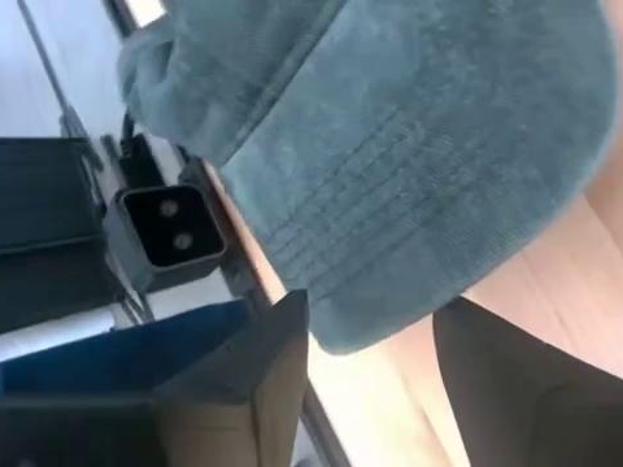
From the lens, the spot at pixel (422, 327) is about 0.163 meters away.
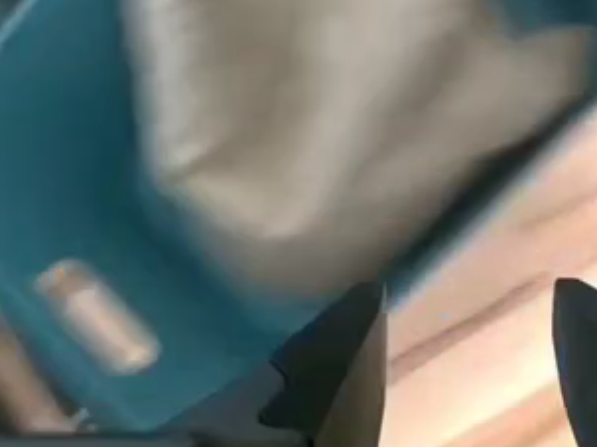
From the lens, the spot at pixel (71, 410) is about 0.406 meters away.
